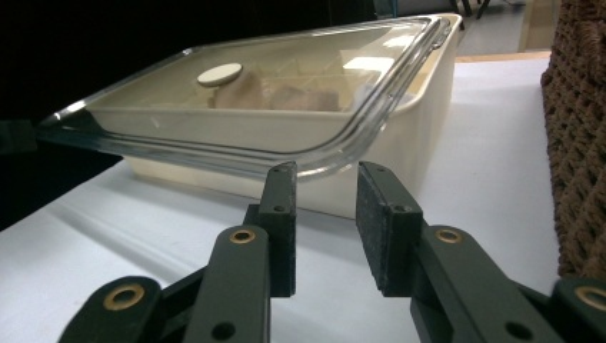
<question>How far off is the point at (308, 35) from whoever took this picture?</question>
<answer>That's 33.9 cm.</answer>
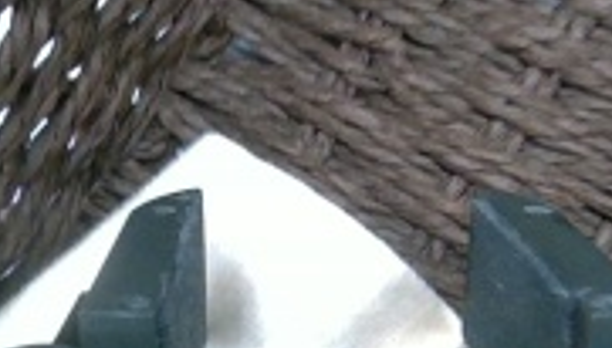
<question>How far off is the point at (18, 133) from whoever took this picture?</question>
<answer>That's 10.6 cm.</answer>
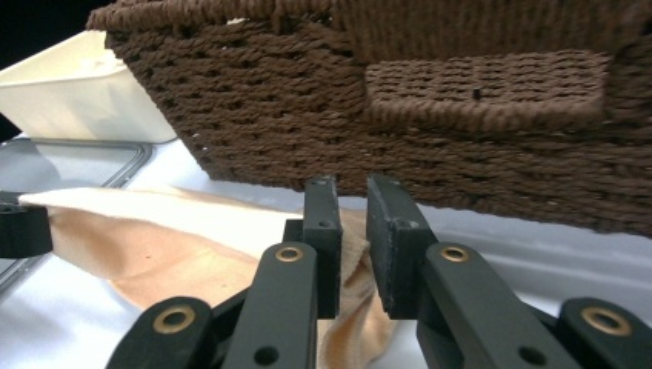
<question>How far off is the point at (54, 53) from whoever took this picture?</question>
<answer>That's 45.2 cm.</answer>
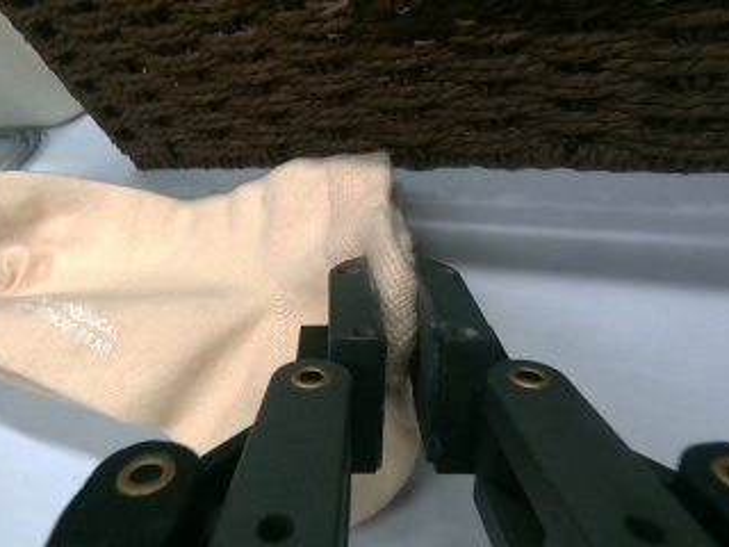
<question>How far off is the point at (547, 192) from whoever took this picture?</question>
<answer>That's 14.9 cm.</answer>
